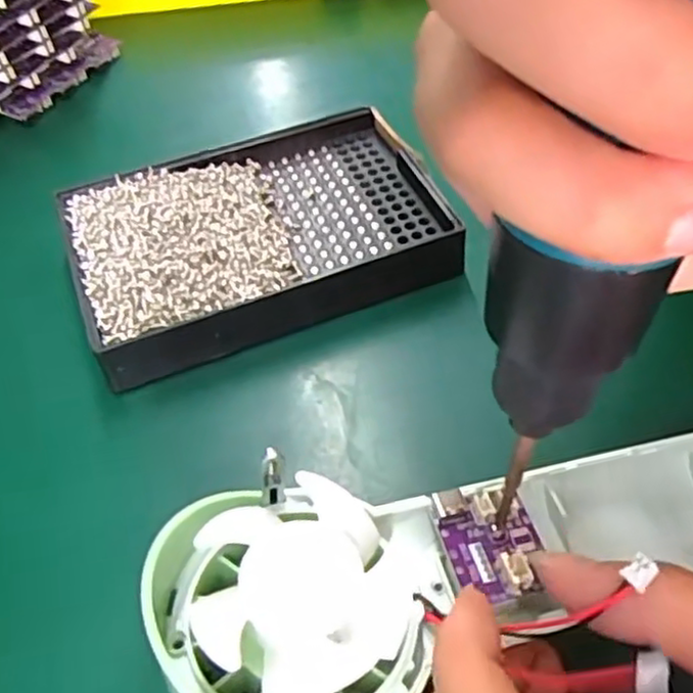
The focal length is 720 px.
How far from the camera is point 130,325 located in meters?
0.245

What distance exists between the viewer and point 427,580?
0.615ft

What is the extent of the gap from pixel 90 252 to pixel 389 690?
0.182 m

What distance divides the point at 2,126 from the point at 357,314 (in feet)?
0.679

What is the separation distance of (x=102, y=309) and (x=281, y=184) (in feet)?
0.300

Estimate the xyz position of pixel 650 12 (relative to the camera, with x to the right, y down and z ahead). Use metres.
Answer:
(0.035, -0.038, 0.080)

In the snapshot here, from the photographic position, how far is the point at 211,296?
9.98 inches

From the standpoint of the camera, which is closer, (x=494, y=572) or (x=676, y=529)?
(x=494, y=572)

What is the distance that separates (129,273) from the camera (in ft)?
0.842

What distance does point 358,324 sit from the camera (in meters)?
0.270

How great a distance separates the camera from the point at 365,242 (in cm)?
27.5

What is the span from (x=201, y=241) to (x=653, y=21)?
0.208m

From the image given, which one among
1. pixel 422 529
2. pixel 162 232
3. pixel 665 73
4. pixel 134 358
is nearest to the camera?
pixel 665 73

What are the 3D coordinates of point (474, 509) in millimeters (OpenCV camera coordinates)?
(34, 43, 191)

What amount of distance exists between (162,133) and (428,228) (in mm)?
159

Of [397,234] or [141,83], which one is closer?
[397,234]

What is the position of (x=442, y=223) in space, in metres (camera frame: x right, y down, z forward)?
(0.037, -0.048, 0.277)

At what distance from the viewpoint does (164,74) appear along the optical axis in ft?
1.249

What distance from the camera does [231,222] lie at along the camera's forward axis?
0.278 meters

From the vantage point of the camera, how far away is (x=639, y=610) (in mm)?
154

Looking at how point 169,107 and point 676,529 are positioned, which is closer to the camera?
point 676,529

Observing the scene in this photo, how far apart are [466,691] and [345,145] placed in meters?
0.233

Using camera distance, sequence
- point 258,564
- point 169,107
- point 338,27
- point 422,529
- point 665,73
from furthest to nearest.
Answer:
1. point 338,27
2. point 169,107
3. point 422,529
4. point 258,564
5. point 665,73
